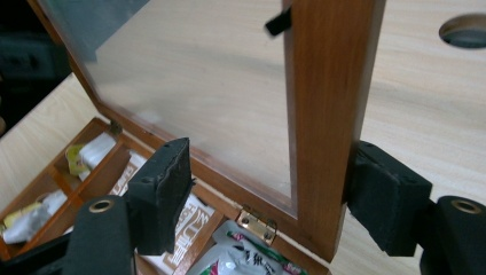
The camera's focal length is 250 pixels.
Question: I'd like to know the width of the brass hinge at column 261, row 226. In m, please.
Answer: 0.010 m

Question: If you measured the brass hinge at column 261, row 226 with a tape, what would you get along its longest side in m?
Answer: 0.024 m

Question: What's the camera depth reading for the brass hinge at column 261, row 226 in m?
Answer: 0.140 m

